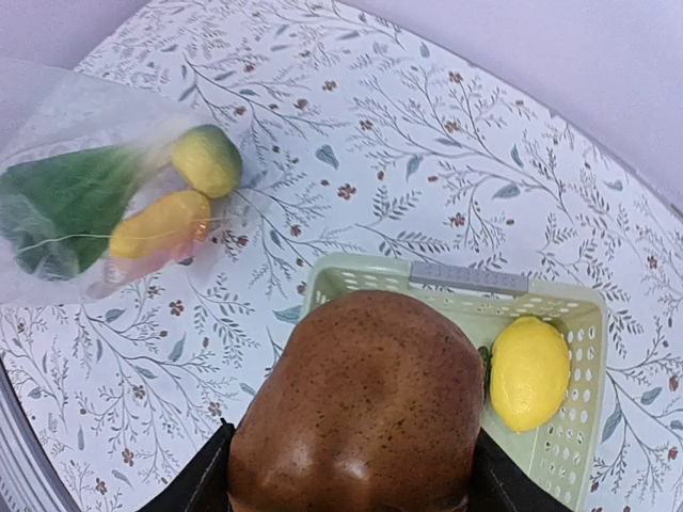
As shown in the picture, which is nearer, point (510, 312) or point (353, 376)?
point (353, 376)

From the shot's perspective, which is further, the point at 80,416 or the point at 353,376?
the point at 80,416

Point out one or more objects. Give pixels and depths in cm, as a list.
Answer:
- reddish-brown fruit (358, 411): 7.1 cm

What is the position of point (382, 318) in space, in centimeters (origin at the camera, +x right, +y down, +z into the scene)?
(0.9, 1.5, 8.5)

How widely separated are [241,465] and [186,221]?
0.253 meters

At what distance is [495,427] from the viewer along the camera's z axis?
0.258m

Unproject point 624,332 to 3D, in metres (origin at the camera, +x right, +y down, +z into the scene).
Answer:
(0.266, 0.075, 0.267)

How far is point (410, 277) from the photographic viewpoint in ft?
0.758

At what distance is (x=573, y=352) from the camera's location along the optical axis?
9.06 inches

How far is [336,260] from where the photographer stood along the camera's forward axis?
236mm

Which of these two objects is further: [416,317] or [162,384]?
[162,384]

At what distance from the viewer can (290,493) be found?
0.065 meters

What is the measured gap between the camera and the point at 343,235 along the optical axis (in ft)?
1.080

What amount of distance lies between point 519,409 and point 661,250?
24.9 cm

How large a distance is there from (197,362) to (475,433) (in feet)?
0.953

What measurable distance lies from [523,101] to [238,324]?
383mm

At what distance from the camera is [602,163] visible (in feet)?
1.049

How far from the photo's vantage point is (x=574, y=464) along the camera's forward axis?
0.607 ft
